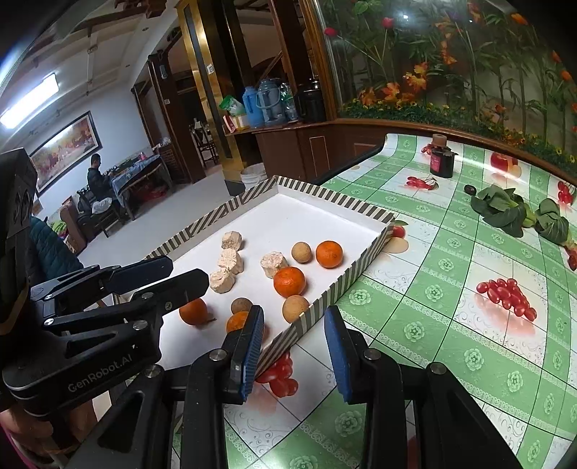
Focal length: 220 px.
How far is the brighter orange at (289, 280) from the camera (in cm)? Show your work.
Actual span ≈ 3.2 cm
Edges: (273, 285), (304, 277)
Span in pixels = √((304 − 273)² + (285 − 277)²) = 32 px
Distance = focal length × actual span / span in pixels = 220 × 3.2 / 32 = 22.0 cm
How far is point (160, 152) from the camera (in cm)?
325.5
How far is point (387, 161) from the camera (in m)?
0.488
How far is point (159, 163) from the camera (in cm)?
306.9
